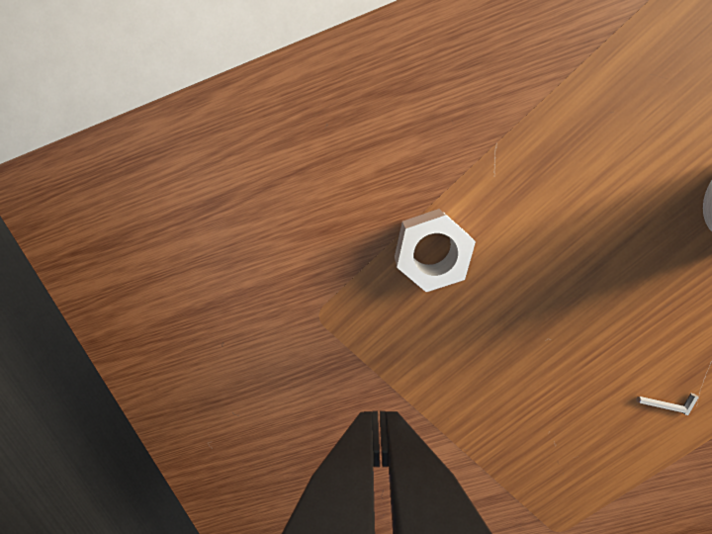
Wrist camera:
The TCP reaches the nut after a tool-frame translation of 3.9cm right, 3.2cm up and 9.4cm forward.
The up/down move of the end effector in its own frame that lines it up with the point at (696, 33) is 15.4cm up.
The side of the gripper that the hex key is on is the right.
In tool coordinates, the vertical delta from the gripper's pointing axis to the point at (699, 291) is 1.5cm up.
